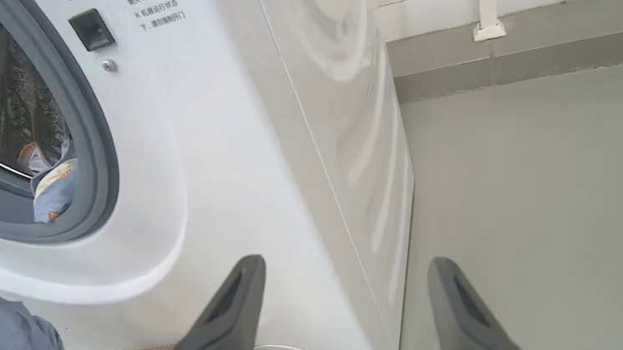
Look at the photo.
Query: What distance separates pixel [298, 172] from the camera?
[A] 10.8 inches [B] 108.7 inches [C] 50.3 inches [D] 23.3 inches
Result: A
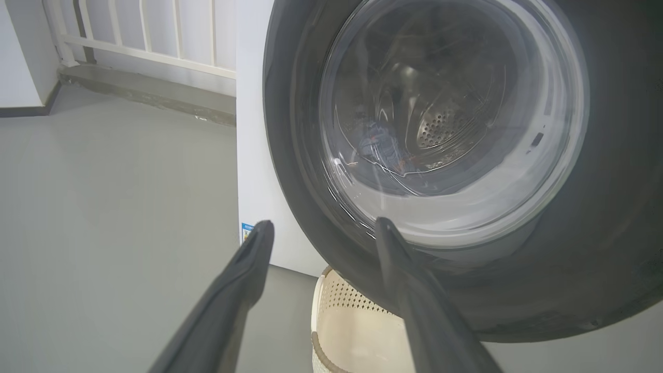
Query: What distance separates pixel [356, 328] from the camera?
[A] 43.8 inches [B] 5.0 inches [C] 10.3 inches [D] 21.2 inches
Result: D
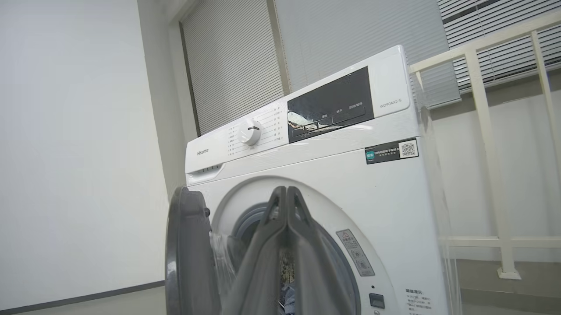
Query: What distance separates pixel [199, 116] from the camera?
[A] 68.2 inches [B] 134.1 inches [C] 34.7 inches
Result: A
